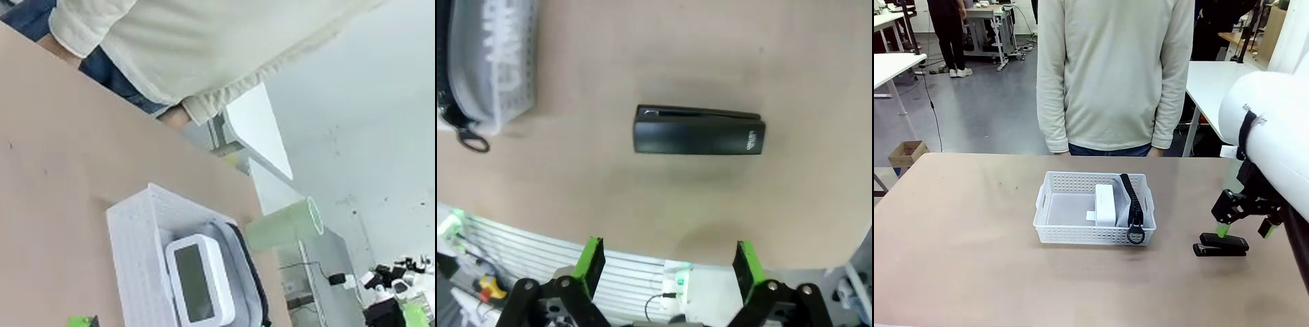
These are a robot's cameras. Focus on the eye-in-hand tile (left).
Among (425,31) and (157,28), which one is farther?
(425,31)

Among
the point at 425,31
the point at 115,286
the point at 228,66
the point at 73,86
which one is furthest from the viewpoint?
the point at 425,31

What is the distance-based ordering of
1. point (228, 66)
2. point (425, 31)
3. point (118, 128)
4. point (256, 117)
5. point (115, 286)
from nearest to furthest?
point (115, 286), point (118, 128), point (228, 66), point (256, 117), point (425, 31)

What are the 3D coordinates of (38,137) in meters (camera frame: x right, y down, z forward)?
(-0.206, -0.030, 0.583)

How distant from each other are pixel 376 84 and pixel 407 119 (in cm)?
44.2

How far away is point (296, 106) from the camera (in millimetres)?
3925

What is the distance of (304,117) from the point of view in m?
4.04

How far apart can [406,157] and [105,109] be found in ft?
11.46

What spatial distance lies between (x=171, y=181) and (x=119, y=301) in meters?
0.30

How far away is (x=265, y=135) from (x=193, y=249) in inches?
38.82

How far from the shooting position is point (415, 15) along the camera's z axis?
3.23m

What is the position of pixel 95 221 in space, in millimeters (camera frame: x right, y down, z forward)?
(-150, 71, 632)

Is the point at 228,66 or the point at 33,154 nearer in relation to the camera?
the point at 33,154

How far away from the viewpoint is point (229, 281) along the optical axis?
77.5cm

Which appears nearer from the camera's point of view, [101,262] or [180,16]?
[101,262]

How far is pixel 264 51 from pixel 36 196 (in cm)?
46.7

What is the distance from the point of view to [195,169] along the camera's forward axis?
1000mm

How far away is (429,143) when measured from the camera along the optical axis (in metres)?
3.80

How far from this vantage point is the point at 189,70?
860mm

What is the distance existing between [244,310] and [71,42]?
46.0 centimetres

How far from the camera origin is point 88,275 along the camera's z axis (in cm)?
58.3

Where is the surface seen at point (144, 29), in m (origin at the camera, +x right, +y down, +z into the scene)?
(-0.112, -0.206, 0.789)

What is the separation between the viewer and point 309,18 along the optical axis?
2.676 ft
